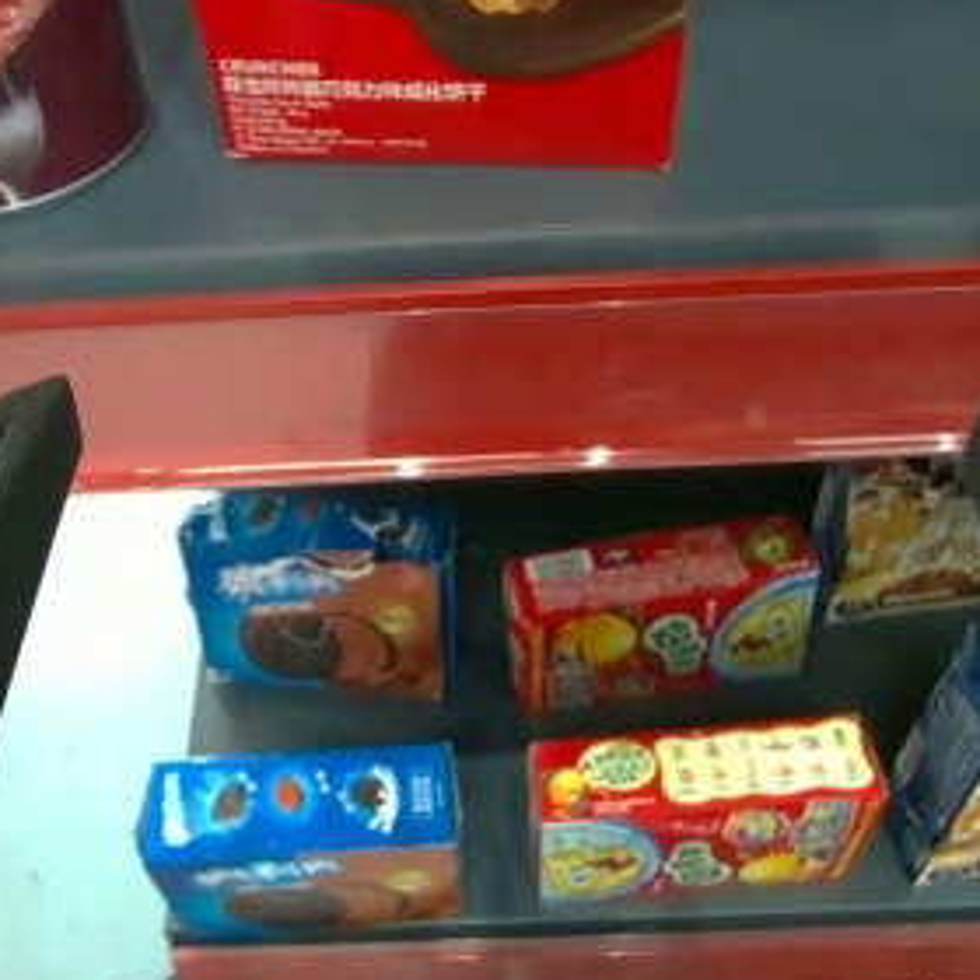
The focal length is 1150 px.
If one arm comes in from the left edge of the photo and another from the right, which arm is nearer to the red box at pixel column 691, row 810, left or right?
right
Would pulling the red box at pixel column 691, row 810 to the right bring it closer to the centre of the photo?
no
